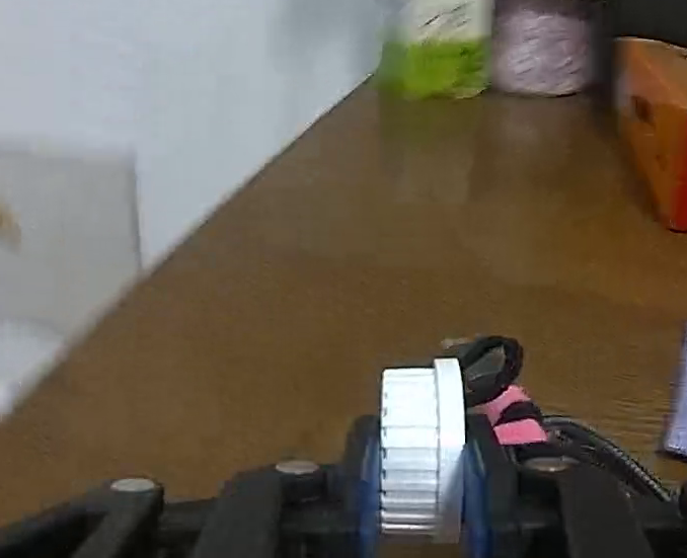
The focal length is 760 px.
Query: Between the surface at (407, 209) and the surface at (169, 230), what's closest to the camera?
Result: surface at (407, 209)
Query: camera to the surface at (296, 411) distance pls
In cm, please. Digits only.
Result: 26.6
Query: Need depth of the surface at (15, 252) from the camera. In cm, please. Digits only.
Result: 109.5
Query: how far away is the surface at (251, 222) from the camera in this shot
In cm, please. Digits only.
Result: 40.4
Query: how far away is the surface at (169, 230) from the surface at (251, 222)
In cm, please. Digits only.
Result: 61.4
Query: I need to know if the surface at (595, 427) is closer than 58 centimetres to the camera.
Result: Yes
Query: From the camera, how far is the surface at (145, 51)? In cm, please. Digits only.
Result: 87.8
